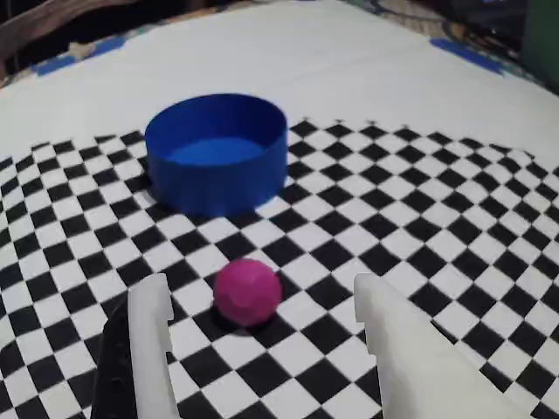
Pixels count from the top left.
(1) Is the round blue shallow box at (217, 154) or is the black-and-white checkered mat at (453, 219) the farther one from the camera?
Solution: The round blue shallow box, I'd say.
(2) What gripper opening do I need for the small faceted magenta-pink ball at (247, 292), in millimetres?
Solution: Somewhere near 32 millimetres.
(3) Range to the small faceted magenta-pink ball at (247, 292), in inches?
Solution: The depth is 8.7 inches.
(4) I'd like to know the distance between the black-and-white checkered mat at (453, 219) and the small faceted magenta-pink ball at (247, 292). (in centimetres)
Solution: About 15.6 centimetres, straight-line.
